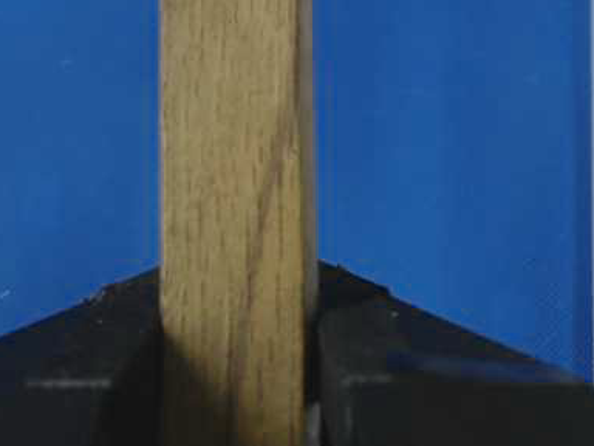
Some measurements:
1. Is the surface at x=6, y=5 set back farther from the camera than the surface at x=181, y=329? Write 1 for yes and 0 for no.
1
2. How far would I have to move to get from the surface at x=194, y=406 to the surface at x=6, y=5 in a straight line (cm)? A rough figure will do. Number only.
23
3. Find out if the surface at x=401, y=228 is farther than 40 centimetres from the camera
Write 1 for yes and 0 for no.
0
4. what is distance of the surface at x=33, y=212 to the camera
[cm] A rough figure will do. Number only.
29
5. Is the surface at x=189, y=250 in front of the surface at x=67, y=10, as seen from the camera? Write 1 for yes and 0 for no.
1
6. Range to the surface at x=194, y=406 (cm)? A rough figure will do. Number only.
11
